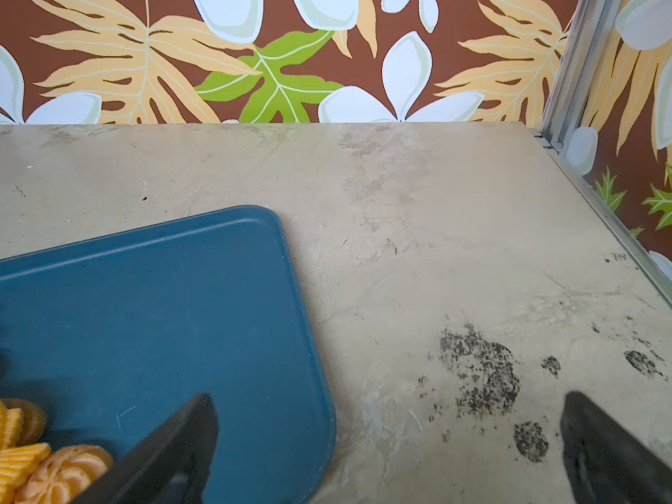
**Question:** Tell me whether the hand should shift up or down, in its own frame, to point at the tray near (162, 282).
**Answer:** Down.

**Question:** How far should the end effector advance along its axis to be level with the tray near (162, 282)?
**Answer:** 144 millimeters.

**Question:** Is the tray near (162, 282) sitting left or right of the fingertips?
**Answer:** Left.

